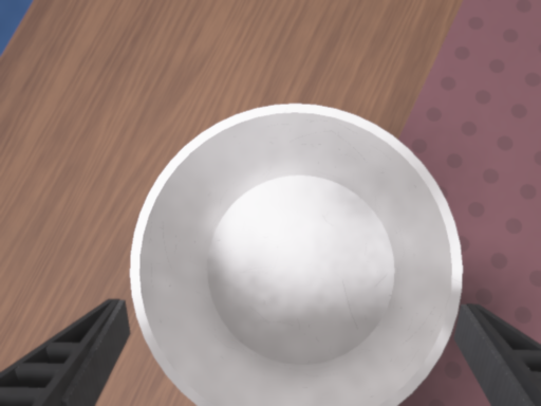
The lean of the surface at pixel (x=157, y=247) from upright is 0 deg.
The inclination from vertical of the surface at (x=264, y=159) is 1 deg.
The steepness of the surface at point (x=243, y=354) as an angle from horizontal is 88 deg.
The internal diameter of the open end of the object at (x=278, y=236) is 116 millimetres.
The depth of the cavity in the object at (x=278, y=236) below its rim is 96 millimetres.
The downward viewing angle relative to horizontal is 78 deg.
